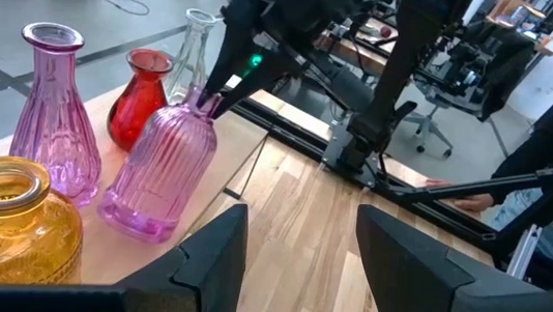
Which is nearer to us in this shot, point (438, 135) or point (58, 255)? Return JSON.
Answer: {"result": "point (58, 255)"}
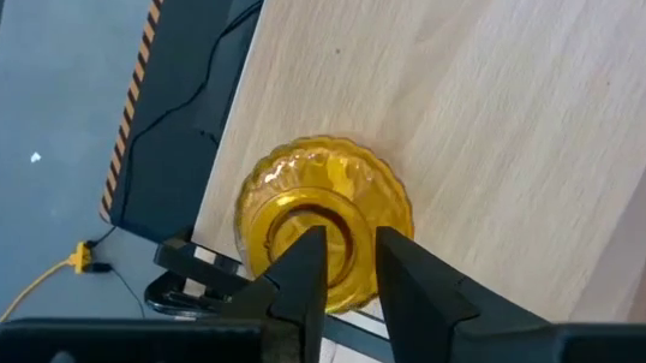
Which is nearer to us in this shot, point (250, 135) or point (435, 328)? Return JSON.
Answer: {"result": "point (435, 328)"}
